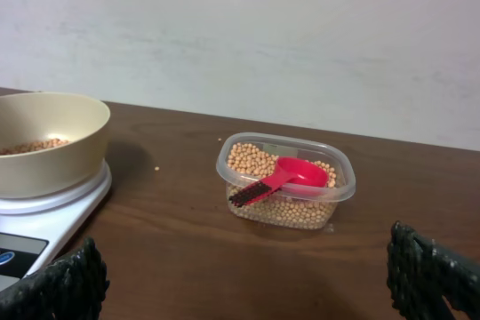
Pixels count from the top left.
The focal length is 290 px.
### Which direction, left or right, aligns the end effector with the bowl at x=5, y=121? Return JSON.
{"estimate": "left"}

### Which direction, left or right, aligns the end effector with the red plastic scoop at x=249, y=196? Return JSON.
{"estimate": "right"}

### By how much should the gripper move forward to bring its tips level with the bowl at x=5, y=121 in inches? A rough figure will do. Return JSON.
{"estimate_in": 11}

